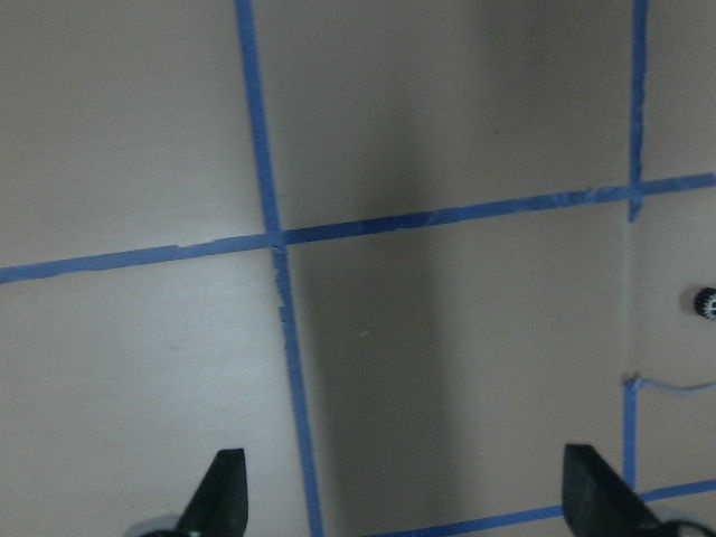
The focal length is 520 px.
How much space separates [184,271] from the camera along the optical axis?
343 millimetres

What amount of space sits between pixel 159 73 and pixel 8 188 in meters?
0.12

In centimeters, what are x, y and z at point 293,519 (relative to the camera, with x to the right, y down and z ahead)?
(-5.1, 18.7, 39.0)

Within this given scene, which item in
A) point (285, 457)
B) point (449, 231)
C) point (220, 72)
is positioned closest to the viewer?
point (220, 72)

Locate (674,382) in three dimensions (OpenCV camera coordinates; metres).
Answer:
(0.232, 0.083, 0.384)

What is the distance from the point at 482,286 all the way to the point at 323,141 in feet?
0.48

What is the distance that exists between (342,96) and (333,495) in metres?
0.28

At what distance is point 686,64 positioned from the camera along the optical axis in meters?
0.33

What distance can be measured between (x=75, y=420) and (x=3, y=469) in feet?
0.21

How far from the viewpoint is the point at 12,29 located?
0.999 ft

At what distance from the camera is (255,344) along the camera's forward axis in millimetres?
357

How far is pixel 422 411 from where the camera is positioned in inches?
14.81

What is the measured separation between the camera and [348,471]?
383 millimetres

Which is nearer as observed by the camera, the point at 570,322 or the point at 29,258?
the point at 29,258

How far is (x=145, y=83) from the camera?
0.32m

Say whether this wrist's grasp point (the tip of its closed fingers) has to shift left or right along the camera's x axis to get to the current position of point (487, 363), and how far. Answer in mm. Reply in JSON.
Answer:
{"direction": "right", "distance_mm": 78}

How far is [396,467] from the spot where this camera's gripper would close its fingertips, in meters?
0.24

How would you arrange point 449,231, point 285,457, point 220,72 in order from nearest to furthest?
point 220,72 < point 449,231 < point 285,457

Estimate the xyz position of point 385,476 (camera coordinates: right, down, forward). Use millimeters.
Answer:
(18, 153, 386)

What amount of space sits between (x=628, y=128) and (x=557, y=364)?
168 millimetres

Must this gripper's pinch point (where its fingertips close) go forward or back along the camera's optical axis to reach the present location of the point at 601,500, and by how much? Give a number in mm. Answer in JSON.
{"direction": "back", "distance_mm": 39}

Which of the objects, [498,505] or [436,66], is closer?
[436,66]

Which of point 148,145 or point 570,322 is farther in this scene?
point 570,322

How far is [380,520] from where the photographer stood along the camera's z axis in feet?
1.29

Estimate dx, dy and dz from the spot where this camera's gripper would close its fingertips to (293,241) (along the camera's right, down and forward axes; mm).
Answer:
(-57, -77, 183)

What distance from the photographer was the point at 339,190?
33.7 centimetres

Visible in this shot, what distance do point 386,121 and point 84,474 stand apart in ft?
1.07
